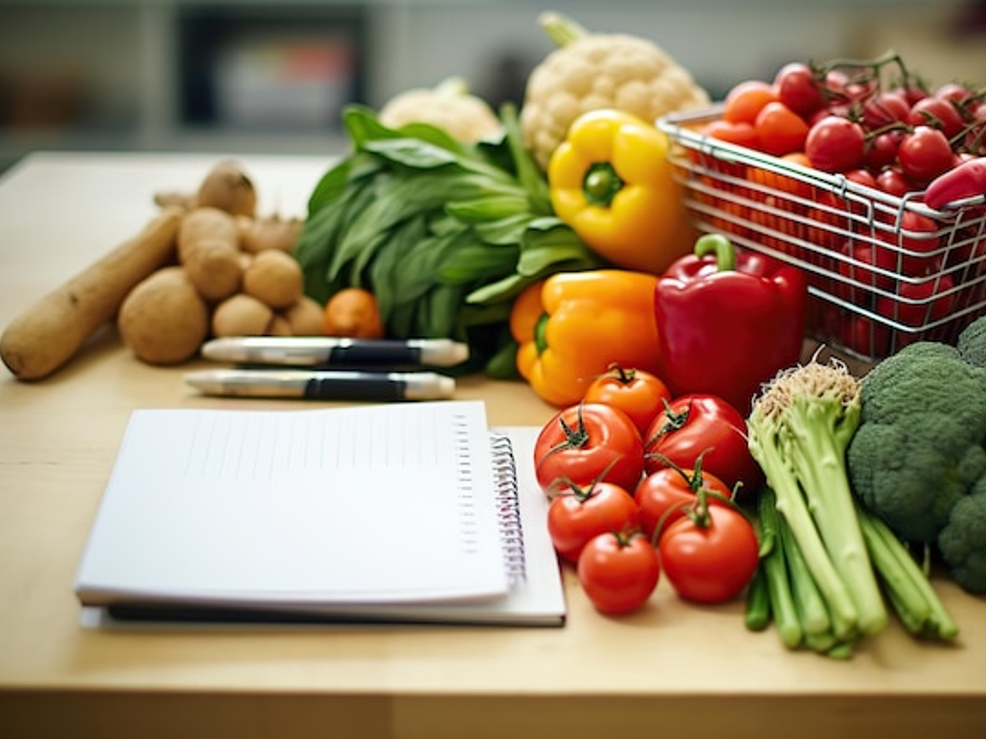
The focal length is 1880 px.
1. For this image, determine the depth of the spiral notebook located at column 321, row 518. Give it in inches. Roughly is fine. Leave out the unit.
35
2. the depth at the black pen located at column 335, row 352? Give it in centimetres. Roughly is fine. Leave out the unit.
106
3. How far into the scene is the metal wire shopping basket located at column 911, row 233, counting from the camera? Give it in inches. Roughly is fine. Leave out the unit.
36
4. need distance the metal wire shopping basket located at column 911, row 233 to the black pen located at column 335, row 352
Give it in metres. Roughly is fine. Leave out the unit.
0.33
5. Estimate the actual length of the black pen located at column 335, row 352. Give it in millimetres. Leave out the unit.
149
